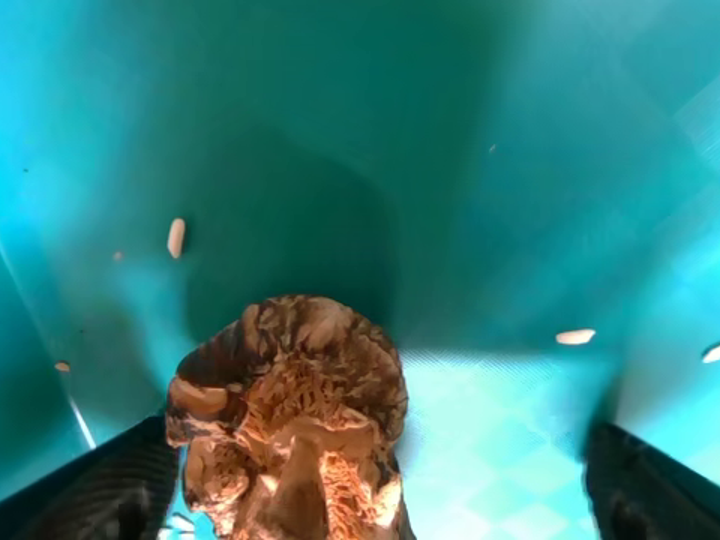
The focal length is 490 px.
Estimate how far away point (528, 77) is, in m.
0.064
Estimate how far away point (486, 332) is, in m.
0.084
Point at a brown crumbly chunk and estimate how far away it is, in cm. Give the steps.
Position in the image: (291, 413)
Endpoints: (167, 417), (404, 417)
Span in pixels = 404 - 167 = 237 px
Real span ~ 3.5 cm
Distance from the camera = focal length * real span / span in pixels = 490 * 3.5 / 237 = 7.2 cm
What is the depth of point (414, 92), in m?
0.065
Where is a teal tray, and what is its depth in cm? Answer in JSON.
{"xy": [579, 135], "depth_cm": 6.7}
